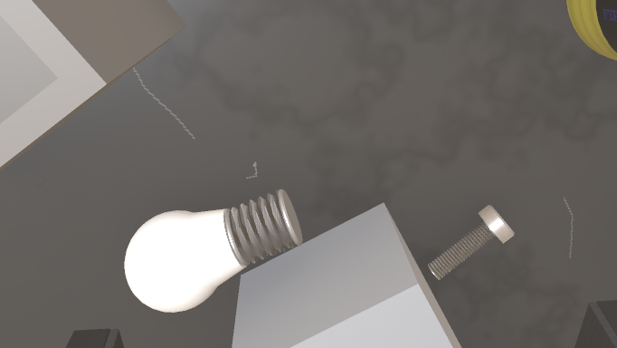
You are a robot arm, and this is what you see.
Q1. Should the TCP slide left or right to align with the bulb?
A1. Left.

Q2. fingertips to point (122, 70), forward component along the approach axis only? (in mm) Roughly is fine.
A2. 11mm.

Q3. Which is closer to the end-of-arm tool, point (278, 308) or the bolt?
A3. Point (278, 308).

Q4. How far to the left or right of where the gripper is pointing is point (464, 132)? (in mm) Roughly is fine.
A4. Right 39mm.

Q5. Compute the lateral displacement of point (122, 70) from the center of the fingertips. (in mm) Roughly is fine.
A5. Left 39mm.

